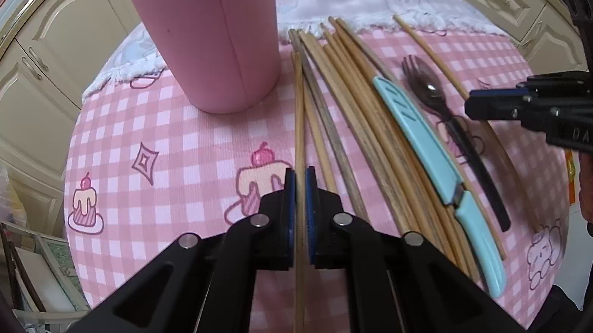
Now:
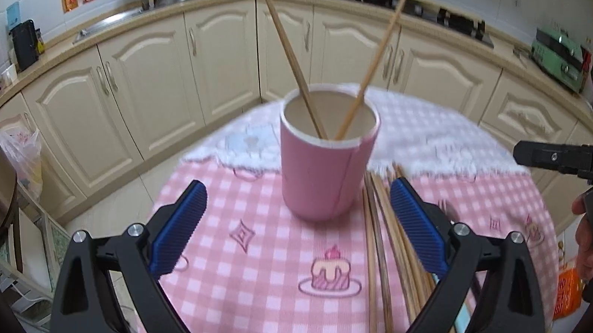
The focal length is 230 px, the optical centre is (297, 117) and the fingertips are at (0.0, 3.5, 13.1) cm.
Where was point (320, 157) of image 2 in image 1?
out of view
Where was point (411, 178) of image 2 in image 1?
[358, 32]
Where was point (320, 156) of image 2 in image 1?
out of view
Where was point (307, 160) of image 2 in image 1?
[158, 8]
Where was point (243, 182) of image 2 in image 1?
[139, 92]
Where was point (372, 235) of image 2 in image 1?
[316, 116]
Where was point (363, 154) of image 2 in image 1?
out of view
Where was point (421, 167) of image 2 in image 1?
[370, 20]
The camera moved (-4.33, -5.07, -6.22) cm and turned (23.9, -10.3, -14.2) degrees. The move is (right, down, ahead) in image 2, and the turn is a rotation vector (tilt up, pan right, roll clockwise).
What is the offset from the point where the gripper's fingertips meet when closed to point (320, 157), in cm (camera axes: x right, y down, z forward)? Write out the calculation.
Match in image 1: out of view, so can't triangulate
Depth ≈ 15.9 cm
Right of the camera = (x - centre x) × depth / focal length = (320 - 297) × 15.9 / 230 = 1.6 cm
Down from the camera = (y - centre y) × depth / focal length = (157 - 117) × 15.9 / 230 = 2.8 cm
From the fingertips = (right, down, depth) - fingertips = (1.6, 2.8, 15.9) - (0.0, 3.5, 13.1) = (1.6, -0.7, 2.8) cm
Between the fingers? no
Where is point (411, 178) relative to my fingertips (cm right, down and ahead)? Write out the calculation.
Match in image 1: (358, 32)
Lens distortion: too large to triangulate
Depth ≈ 25.5 cm
Right of the camera ≈ 14.3 cm
Down from the camera ≈ 7.6 cm
From the fingertips = (right, down, depth) - fingertips = (14.3, 7.6, 25.5) - (0.0, 3.5, 13.1) = (14.3, 4.1, 12.4) cm
Between the fingers? no
